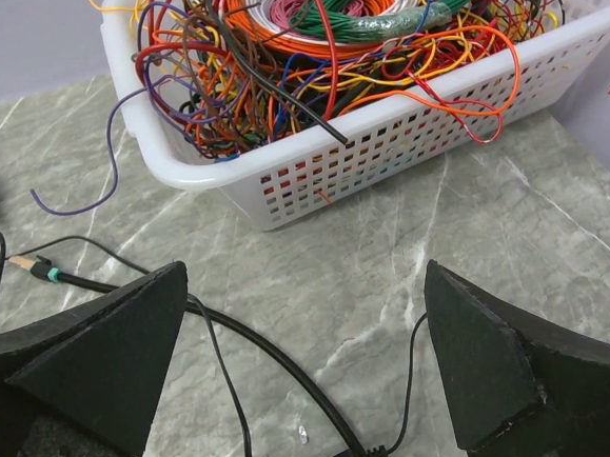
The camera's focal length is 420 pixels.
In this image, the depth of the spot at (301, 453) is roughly 21.8 centimetres.
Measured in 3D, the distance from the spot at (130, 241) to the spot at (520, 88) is 29.7 centimetres.
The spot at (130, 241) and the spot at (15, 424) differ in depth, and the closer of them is the spot at (15, 424).
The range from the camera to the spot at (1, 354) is 7.0 centimetres.
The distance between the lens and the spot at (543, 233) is 27.1 centimetres.
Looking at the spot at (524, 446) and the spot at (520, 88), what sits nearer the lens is the spot at (524, 446).
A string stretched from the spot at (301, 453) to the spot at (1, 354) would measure 18.3 centimetres.
